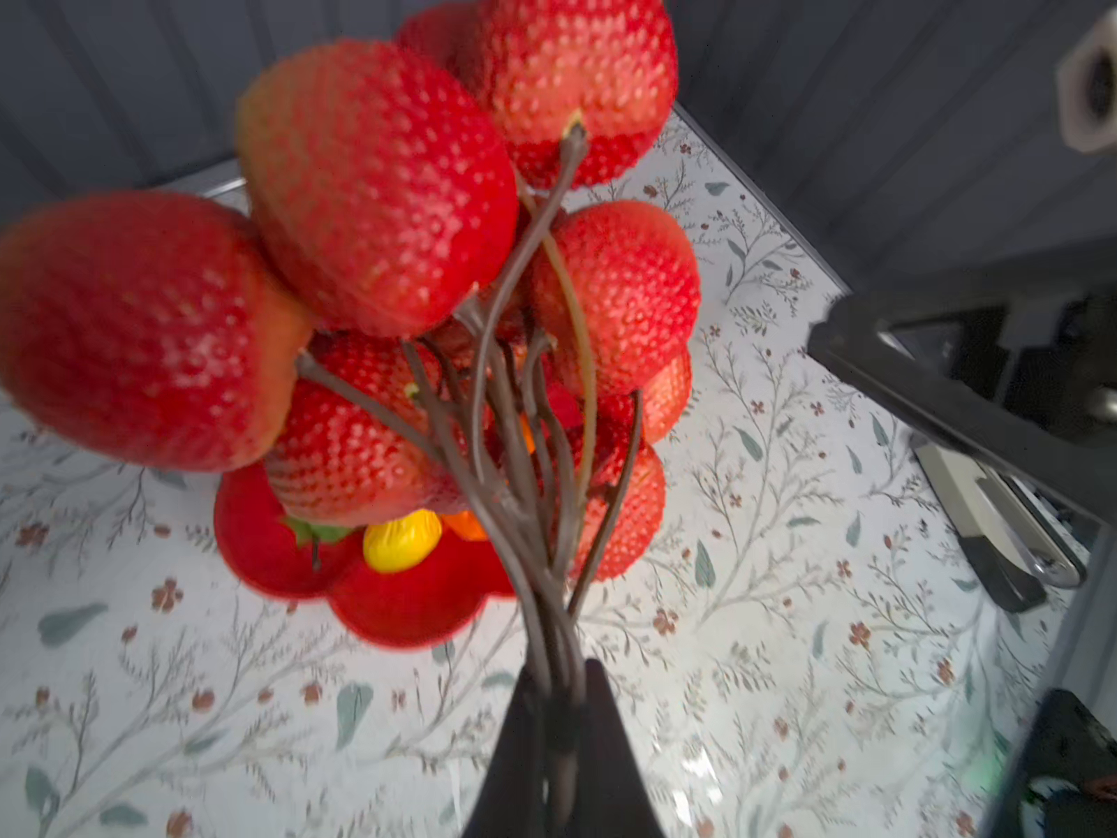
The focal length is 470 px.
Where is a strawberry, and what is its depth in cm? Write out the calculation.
Position in the image: (141, 329)
Edges: (100, 452), (176, 194)
Span in pixels = √((176 - 100)² + (452 - 194)²) = 269 px
True span ≈ 3.7 cm
Distance = focal length × true span / span in pixels = 470 × 3.7 / 269 = 6.5 cm
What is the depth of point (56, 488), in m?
0.28
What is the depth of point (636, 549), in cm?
11.4
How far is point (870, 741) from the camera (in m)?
0.34
